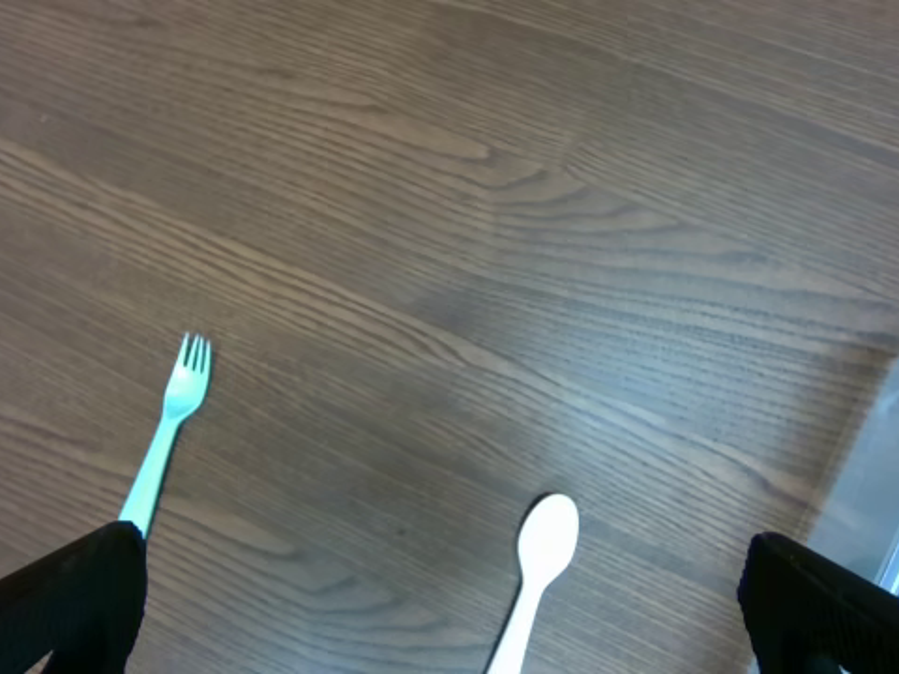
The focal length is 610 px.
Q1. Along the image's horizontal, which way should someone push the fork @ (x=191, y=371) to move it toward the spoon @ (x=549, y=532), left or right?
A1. Right

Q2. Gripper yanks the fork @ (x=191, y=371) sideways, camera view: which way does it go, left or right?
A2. Right

